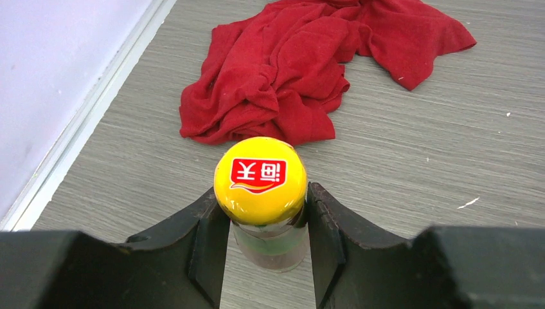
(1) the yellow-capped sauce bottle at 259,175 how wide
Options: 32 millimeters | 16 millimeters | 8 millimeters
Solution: 32 millimeters
